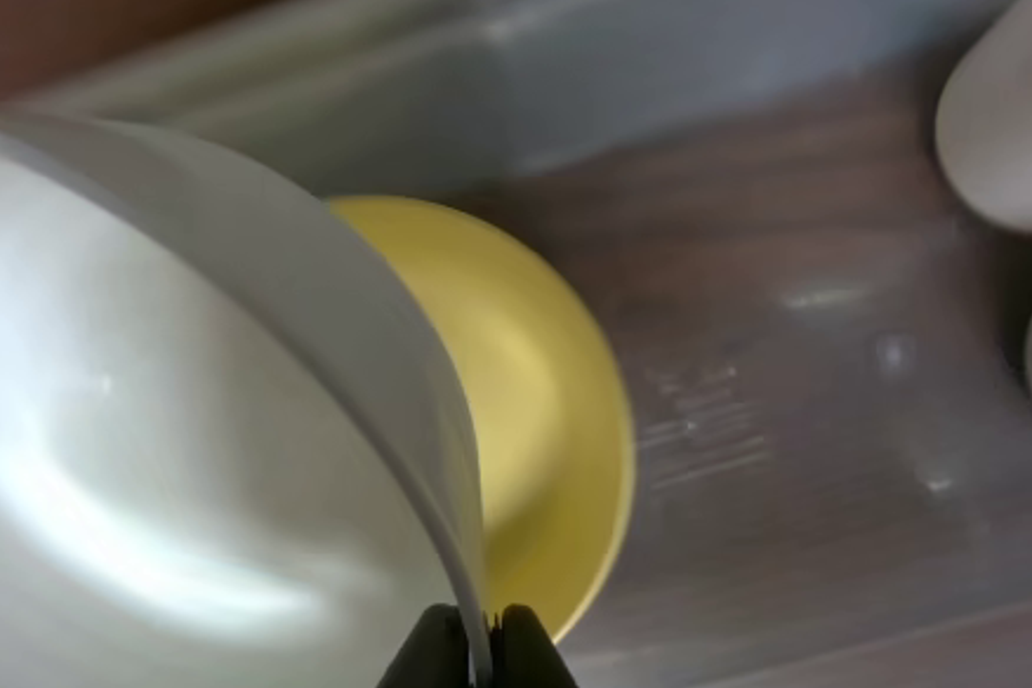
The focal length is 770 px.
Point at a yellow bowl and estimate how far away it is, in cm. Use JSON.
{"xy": [512, 319], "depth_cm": 21.0}
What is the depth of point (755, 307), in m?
0.218
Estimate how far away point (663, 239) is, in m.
0.220
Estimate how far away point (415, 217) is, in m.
0.200
